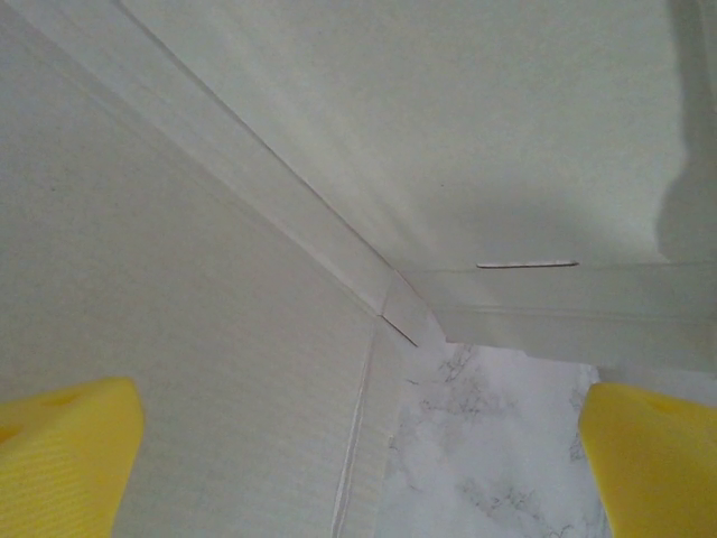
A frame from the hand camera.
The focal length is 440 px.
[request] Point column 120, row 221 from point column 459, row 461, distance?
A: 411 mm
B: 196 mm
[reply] B
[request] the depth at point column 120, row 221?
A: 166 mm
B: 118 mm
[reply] B
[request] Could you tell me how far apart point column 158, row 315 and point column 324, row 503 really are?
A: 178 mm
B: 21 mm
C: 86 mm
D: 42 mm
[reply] C
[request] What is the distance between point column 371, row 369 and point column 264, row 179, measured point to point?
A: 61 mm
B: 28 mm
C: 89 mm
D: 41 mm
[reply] C
